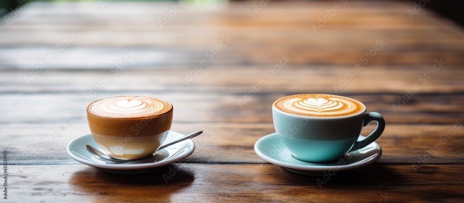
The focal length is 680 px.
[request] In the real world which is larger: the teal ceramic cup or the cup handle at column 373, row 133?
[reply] teal ceramic cup
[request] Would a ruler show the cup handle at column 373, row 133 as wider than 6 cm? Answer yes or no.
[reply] No
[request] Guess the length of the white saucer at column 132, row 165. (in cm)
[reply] 14
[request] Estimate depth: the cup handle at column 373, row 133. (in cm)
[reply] 77
